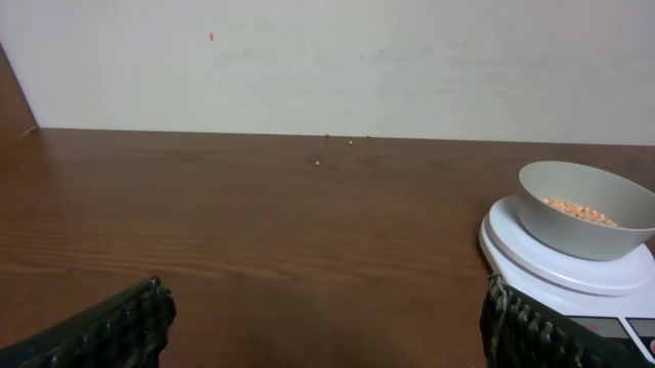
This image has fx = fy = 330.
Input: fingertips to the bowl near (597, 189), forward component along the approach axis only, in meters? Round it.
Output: 0.24
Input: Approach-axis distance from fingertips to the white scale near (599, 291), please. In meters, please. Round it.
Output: 0.14
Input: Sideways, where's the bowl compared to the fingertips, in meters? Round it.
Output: right: 0.28
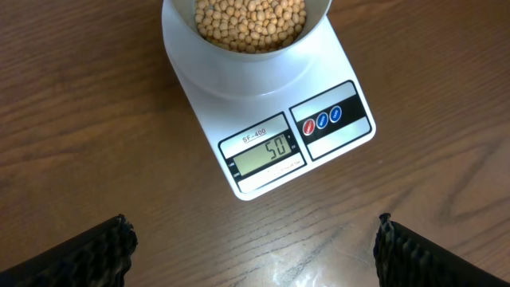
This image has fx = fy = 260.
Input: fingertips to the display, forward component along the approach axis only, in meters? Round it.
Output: 0.14
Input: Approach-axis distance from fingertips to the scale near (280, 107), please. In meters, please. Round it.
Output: 0.16
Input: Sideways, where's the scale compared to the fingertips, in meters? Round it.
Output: right: 0.02
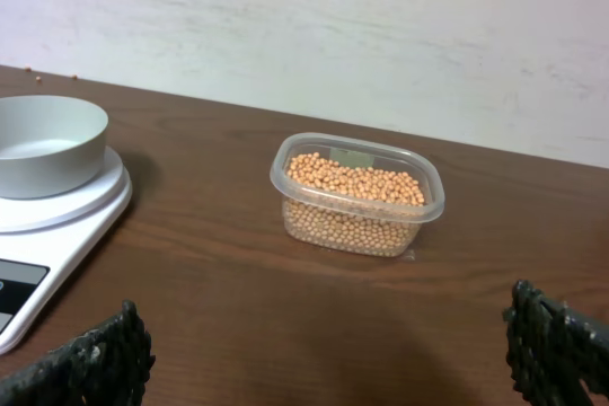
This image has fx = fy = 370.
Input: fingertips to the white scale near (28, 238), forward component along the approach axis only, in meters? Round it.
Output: 0.17
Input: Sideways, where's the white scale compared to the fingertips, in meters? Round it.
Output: left: 0.23
